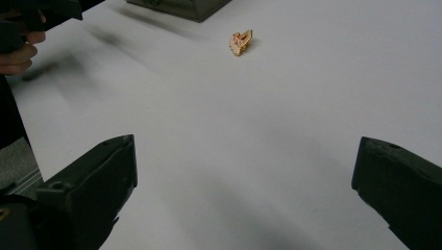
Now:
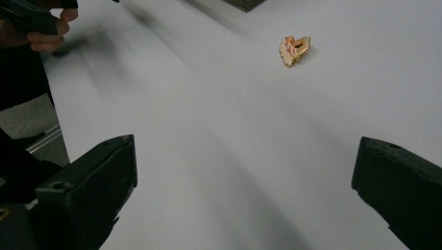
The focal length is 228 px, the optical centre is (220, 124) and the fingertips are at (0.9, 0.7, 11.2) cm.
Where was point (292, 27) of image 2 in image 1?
[239, 27]
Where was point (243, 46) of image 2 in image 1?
[199, 47]
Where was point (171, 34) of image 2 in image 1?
[134, 48]
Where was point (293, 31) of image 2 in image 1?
[239, 30]
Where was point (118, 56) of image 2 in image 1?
[87, 72]
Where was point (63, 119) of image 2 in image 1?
[33, 134]
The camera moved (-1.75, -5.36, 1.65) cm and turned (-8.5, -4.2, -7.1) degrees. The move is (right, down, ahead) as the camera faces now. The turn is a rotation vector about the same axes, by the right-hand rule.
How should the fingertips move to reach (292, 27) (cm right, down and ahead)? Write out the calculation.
In image 1: (239, 27)
Lens distortion: small
With the camera's turn undone = (239, 27) rotated by (8.5, 4.2, 7.1) degrees = (273, -13)
Shift in y = -13 - 27 = -40 px
Pixels from centre = -13 - 124 = -137 px
Depth = (focal length * move down - pixels from centre * move ahead) / shift = (228 * (-5.36) - (-137) * 1.65) / (-40) = (-1222.08 - (-226.05)) / (-40) = -996.03 / (-40) = 24.9 cm
Right of the camera = (x - centre x) * depth / focal length = (292 - 220) * 24.9 / 228 = 7.9 cm
Down from the camera = (y - centre y) * depth / focal length = (27 - 124) * 24.9 / 228 = -10.6 cm
Offset = (right, down, depth) - fingertips = (7.9, -10.6, 24.9) - (0.9, 0.7, 11.2) = (7.0, -11.3, 13.7) cm
Between the fingers? no
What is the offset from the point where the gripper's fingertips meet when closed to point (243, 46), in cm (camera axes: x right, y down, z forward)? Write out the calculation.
In image 1: (199, 47)
Lens distortion: small
With the camera's turn undone = (199, 47) rotated by (8.5, 4.2, 7.1) degrees = (227, 6)
Shift in y = 6 - 46 = -40 px
Pixels from centre = 6 - 124 = -118 px
Depth = (focal length * move down - pixels from centre * move ahead) / shift = (228 * (-5.36) - (-118) * 1.65) / (-40) = (-1222.08 - (-194.7)) / (-40) = -1027.38 / (-40) = 25.7 cm
Right of the camera: about 2.6 cm
Down from the camera: about -9.0 cm
Offset = (right, down, depth) - fingertips = (2.6, -9.0, 25.7) - (0.9, 0.7, 11.2) = (1.7, -9.7, 14.5) cm
Between the fingers? no
